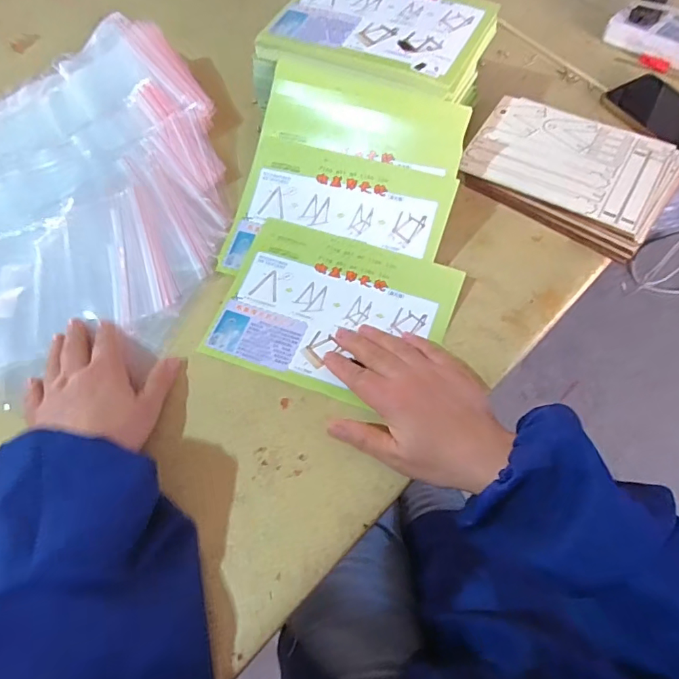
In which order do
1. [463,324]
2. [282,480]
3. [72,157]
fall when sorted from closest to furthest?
[282,480], [463,324], [72,157]

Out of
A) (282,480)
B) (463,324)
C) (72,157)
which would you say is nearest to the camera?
(282,480)

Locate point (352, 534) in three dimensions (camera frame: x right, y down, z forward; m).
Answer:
(0.010, 0.150, 0.369)

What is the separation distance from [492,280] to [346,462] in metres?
0.228

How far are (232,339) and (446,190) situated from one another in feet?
0.812

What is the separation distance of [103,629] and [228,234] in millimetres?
362

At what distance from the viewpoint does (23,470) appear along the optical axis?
0.311 m

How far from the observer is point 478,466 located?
0.349 meters

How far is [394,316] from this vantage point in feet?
1.499

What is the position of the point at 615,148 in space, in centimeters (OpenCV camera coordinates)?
(27.3, -18.9, 48.7)

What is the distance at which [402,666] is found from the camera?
0.465m

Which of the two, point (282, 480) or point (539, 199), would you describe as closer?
point (282, 480)

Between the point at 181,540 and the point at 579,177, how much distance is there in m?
0.481

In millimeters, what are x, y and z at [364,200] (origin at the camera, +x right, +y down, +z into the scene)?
(24, -138, 482)

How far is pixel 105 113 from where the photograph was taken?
0.572 metres

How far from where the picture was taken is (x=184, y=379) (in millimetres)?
437

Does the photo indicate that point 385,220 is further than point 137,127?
No

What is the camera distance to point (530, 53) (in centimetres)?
62.7

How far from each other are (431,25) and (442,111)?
0.106 m

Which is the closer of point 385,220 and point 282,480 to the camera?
point 282,480

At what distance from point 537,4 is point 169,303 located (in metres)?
0.658

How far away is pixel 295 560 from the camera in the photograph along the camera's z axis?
0.359 m

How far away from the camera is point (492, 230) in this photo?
504mm
